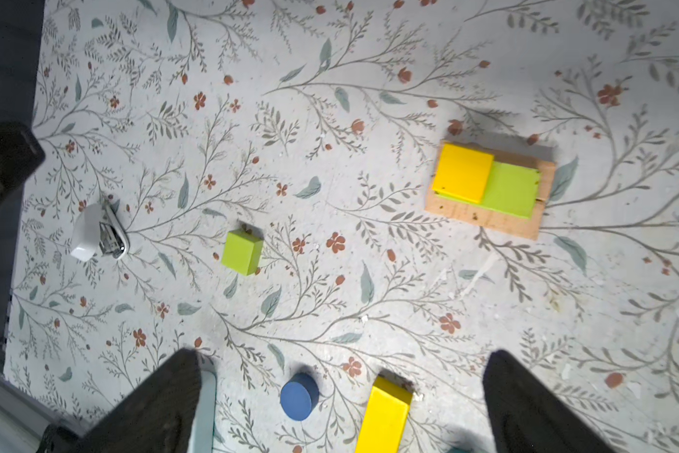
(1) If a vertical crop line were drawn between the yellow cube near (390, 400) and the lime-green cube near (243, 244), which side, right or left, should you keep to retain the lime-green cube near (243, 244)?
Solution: left
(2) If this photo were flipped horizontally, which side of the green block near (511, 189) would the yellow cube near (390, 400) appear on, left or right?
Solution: right
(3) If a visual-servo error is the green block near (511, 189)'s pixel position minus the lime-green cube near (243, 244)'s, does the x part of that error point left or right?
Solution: right
